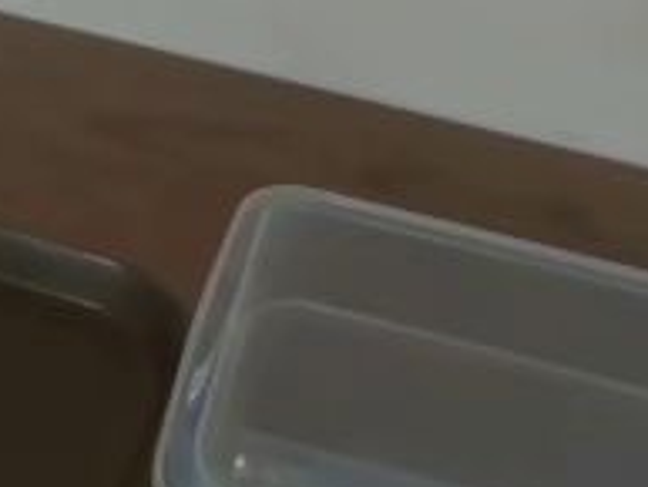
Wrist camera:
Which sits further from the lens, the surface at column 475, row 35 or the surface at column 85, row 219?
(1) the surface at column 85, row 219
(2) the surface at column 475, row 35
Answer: (2)
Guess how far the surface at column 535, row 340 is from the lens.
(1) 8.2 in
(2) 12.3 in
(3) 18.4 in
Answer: (2)
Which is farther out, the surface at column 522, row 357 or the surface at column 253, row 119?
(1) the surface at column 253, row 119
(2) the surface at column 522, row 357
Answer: (1)
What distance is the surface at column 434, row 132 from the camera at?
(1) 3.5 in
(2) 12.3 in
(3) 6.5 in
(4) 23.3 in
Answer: (4)
